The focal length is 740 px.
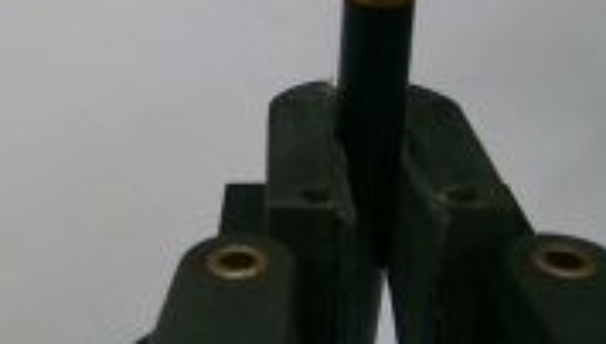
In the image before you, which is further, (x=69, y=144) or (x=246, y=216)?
(x=69, y=144)

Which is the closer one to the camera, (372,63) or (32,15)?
(372,63)

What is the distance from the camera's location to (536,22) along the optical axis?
1.263ft

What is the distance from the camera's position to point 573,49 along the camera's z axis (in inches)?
14.61

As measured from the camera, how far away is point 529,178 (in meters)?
0.316

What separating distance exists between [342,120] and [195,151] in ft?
0.771

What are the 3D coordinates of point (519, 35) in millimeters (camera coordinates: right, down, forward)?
(110, -70, 376)

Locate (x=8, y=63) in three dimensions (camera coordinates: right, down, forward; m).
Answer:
(-0.142, -0.052, 0.347)

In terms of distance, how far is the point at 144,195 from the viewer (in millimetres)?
301

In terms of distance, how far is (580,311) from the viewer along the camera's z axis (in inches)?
2.61

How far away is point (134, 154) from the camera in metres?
0.314

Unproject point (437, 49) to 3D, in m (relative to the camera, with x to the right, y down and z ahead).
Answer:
(0.067, -0.062, 0.367)

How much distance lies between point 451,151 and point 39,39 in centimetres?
31.5

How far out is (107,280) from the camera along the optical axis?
27.6cm

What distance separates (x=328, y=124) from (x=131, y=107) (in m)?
0.255

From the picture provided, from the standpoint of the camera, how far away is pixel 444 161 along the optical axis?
3.39 inches

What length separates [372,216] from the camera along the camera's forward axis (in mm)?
93

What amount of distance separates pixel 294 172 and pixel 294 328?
21 mm

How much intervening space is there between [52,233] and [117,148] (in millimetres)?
48

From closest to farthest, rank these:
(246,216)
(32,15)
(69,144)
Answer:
(246,216), (69,144), (32,15)

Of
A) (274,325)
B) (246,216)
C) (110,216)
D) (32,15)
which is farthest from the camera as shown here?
(32,15)

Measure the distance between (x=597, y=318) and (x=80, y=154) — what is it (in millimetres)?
276
